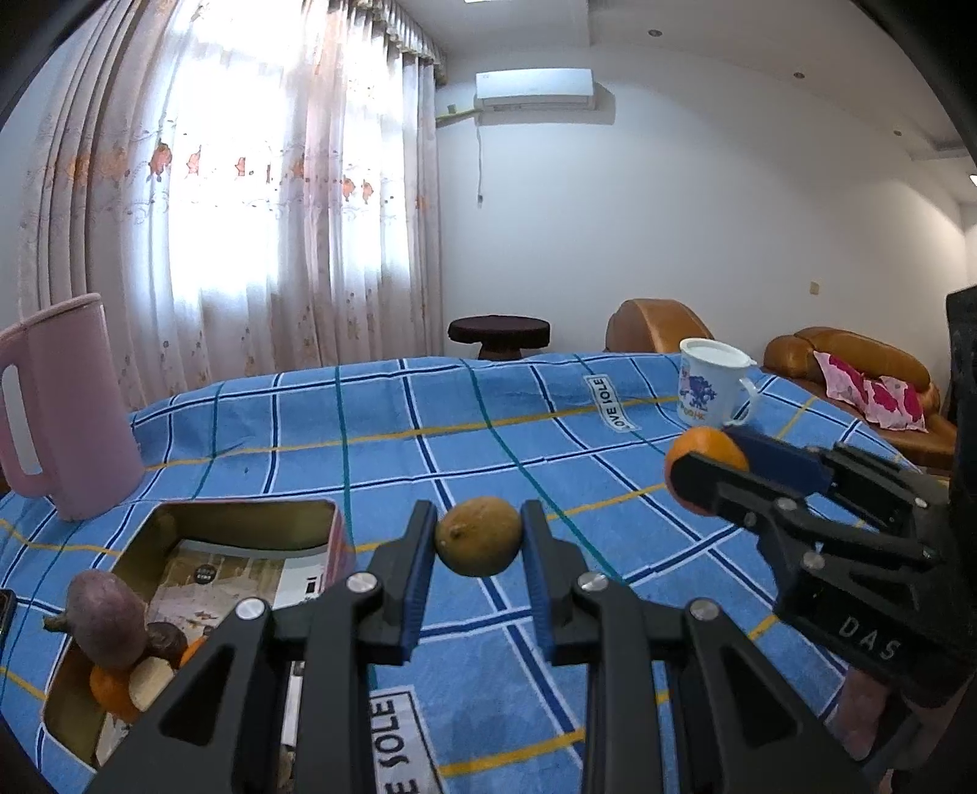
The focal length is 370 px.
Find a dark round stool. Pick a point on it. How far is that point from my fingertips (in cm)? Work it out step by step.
Where the fingertips would meet: pixel (477, 514), depth ≈ 13.1 cm
Dark round stool: pixel (498, 333), depth ≈ 201.6 cm
Ahead = object depth − fingertip depth = 201.6 − 13.1 = 188.5 cm
Right of the fingertips ≈ 11.3 cm
Down from the fingertips ≈ -49.5 cm
Total distance = √(ahead² + right² + down²) = √(188.5² + 11.3² + (-49.5)²) = 195.2 cm
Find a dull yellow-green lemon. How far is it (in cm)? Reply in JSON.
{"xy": [478, 536], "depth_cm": 10.2}
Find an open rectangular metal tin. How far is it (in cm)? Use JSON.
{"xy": [333, 538], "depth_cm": 18.1}
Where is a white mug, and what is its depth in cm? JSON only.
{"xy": [712, 385], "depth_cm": 37.8}
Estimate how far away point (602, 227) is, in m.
2.168
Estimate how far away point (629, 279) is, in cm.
225.1
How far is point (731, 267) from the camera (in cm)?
201.9
